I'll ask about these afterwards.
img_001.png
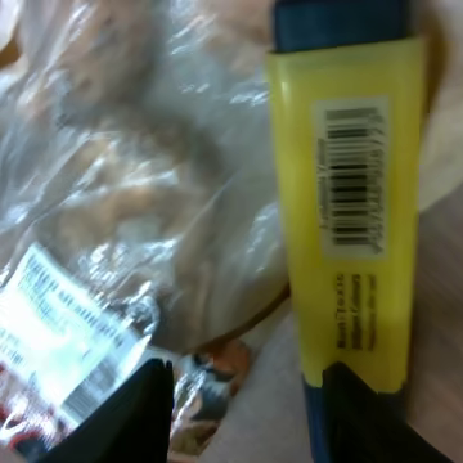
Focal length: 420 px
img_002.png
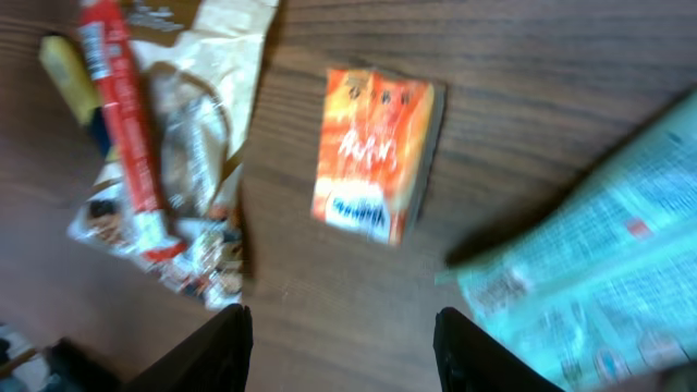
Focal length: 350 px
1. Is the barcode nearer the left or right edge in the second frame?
left
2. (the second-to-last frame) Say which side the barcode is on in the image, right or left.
right
